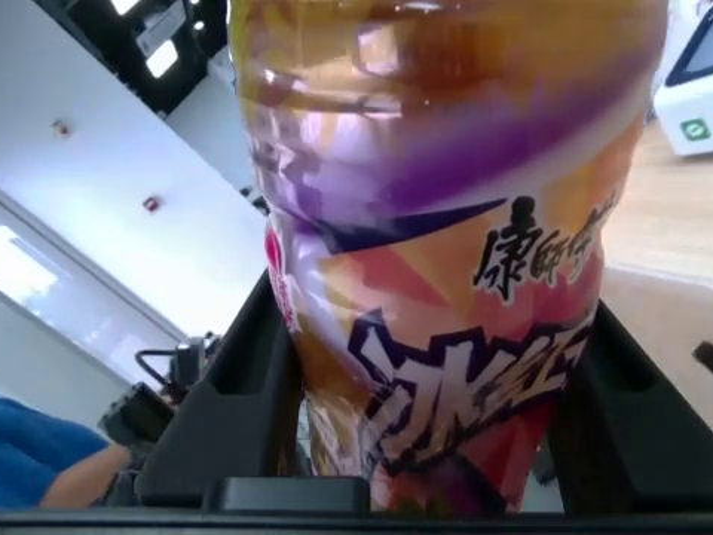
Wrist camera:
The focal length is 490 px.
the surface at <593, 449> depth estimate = 7.6 cm
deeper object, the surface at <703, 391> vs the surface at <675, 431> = the surface at <703, 391>
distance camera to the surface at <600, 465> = 7.4 cm
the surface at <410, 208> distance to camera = 6.1 cm
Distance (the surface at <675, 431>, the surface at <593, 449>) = 1.2 cm
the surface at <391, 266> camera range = 6.5 cm
